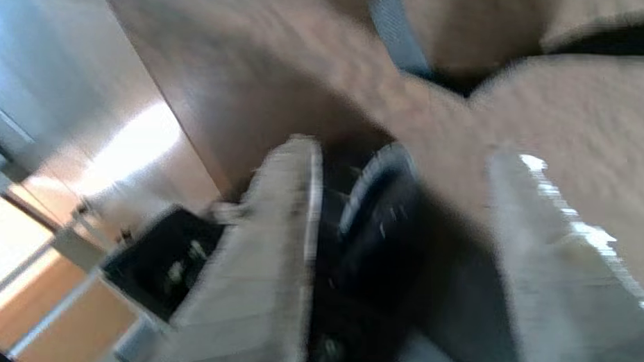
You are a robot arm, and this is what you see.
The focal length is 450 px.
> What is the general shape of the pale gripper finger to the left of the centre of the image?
Long and narrow
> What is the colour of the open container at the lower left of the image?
Black
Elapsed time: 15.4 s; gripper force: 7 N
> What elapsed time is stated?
15.4 s
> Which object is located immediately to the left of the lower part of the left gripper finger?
An open container
> Which of the spot at (395, 30) or the surface at (289, 97) is the shorter distance from the camera?
spot at (395, 30)
